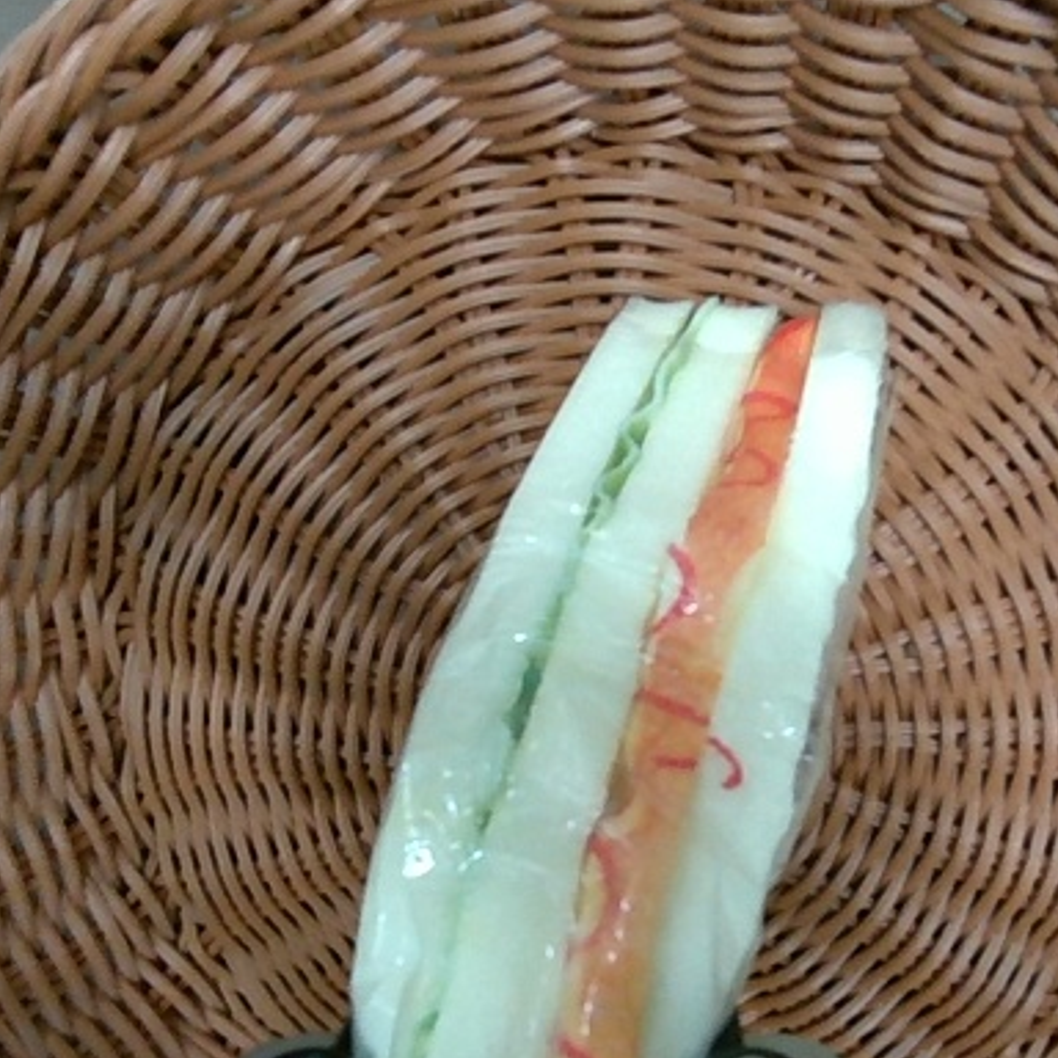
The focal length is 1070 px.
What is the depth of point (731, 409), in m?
0.151
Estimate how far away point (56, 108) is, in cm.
16.3
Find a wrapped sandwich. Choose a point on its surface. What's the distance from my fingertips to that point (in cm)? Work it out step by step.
Where the fingertips would meet: pixel (562, 984), depth ~ 16.3 cm
Wrapped sandwich: pixel (635, 767), depth ~ 12.7 cm
Forward = object depth - fingertip depth = 12.7 - 16.3 = -3.6 cm
Right of the fingertips ~ 1.1 cm
Down from the fingertips ~ -3.8 cm
Straight-line distance = sqrt(forward**2 + right**2 + down**2) = sqrt((-3.6)**2 + 1.1**2 + (-3.8)**2) = 5.3 cm
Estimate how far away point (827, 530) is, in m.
0.142
